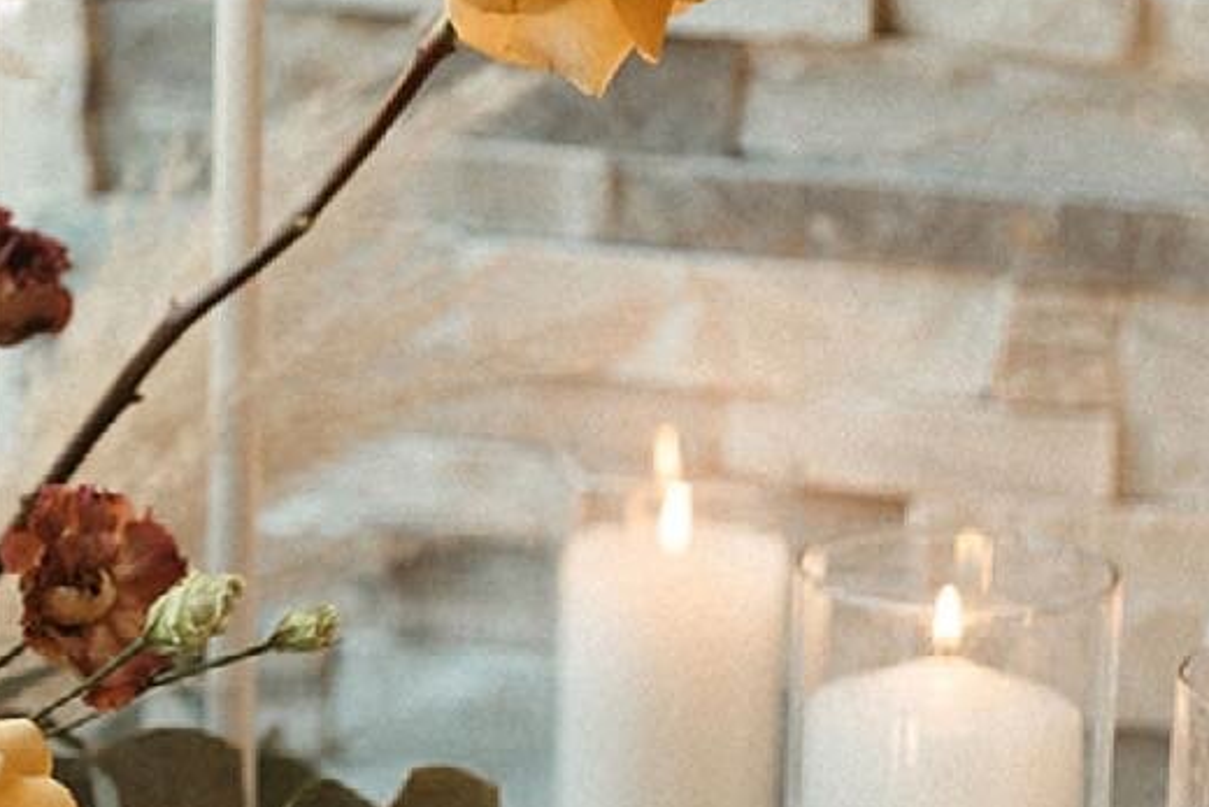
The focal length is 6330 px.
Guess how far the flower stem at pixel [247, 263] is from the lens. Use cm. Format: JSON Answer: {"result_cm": 143.7}
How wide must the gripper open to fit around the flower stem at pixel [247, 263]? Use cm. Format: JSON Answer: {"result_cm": 0.6}
